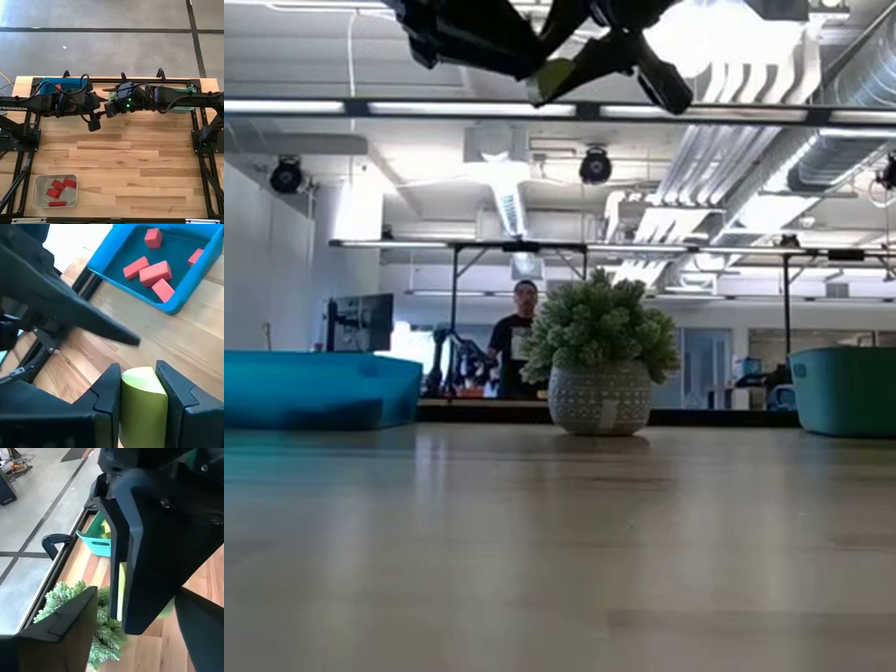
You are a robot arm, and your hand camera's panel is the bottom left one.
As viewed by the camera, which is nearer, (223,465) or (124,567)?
(223,465)

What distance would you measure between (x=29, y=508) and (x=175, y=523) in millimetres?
3102

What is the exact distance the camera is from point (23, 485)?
349.4 centimetres

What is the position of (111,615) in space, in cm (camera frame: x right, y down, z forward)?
(0.0, 3.7, 13.6)

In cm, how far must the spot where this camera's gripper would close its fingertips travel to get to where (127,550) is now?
3.2

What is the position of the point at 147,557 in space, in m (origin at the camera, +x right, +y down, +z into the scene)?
(0.016, -0.001, 0.088)

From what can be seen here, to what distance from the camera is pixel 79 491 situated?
2802mm

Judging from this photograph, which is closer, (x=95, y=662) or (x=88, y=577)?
(x=95, y=662)

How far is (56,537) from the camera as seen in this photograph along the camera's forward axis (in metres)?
0.582

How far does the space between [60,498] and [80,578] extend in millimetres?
2549

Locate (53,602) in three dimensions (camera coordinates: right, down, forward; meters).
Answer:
(-0.087, 0.063, 0.306)

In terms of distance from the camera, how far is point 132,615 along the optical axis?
10.1cm

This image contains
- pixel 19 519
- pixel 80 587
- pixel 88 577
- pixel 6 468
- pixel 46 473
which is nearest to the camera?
pixel 80 587

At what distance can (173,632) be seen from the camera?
0.360 metres

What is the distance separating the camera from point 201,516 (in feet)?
0.272

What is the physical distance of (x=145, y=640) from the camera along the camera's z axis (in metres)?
0.366

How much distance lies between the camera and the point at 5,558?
219.9 centimetres

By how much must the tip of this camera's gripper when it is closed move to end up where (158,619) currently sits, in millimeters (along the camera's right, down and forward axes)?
(76, 96, 275)

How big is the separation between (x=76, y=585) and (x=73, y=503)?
2446 millimetres

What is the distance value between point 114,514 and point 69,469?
3.713 m

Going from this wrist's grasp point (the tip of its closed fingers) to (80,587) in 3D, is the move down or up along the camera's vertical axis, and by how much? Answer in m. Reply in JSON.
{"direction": "down", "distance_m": 0.024}

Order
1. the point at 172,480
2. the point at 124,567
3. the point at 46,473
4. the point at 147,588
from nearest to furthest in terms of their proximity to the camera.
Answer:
the point at 172,480
the point at 147,588
the point at 124,567
the point at 46,473

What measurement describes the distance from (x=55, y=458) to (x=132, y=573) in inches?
177.11

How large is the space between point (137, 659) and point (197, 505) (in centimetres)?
33.6

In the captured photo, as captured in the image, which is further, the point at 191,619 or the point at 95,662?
the point at 95,662

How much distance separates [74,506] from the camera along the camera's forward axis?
2566mm

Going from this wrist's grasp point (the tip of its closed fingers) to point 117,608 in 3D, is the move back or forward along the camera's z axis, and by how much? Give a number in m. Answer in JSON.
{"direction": "forward", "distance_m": 0.023}
